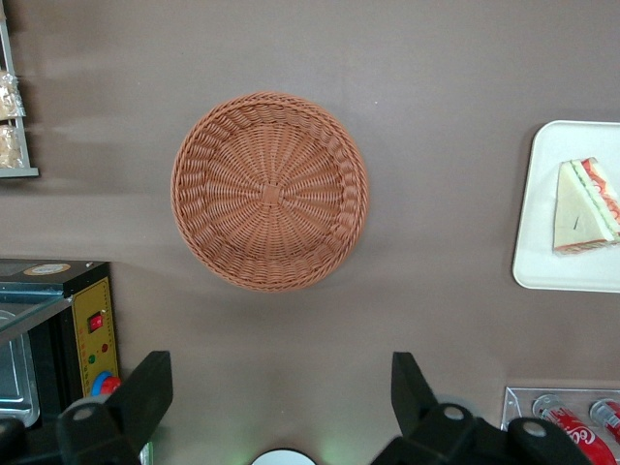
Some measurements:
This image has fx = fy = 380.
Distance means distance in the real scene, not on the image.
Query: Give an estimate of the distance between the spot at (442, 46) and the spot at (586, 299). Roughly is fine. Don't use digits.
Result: Forty-seven centimetres.
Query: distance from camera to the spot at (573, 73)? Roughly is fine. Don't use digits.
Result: Fifty-five centimetres.
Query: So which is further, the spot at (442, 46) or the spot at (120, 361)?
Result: The spot at (120, 361).
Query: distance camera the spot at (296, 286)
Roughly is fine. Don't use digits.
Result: Fifty-eight centimetres.
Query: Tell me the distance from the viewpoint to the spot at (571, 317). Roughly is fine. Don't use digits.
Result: Sixty-three centimetres.
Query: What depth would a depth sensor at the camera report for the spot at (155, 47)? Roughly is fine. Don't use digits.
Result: Fifty-seven centimetres.
